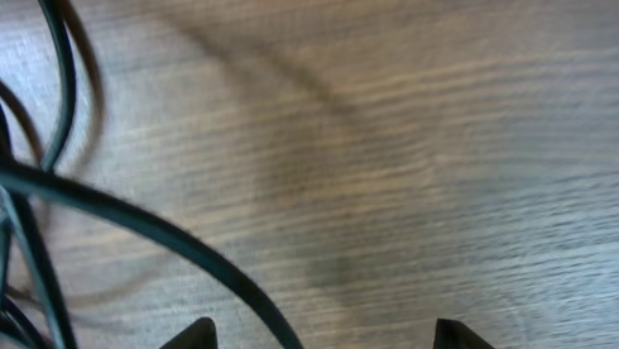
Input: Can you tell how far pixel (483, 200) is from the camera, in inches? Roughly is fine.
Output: 5 in.
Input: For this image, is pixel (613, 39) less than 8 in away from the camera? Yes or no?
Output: Yes.
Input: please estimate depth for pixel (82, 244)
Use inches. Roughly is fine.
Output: 5 in.
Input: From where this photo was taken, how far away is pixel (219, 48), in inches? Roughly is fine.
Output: 4 in.
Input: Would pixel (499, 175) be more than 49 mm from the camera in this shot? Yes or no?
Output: Yes.
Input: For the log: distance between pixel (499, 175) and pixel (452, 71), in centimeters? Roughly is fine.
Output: 3 cm.
